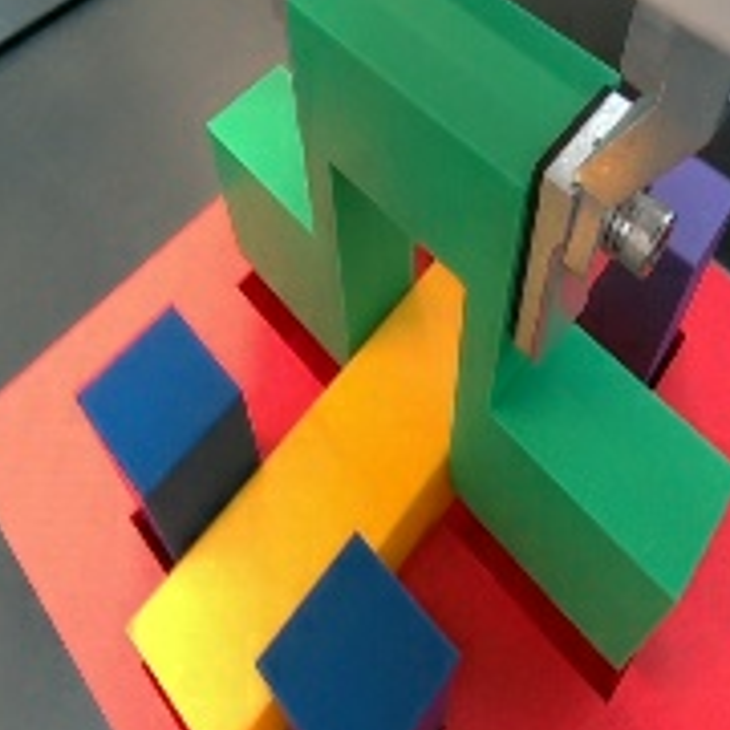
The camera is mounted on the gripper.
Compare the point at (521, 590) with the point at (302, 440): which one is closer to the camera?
the point at (302, 440)

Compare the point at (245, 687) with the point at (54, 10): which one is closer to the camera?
the point at (245, 687)

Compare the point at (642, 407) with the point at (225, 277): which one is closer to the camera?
the point at (642, 407)

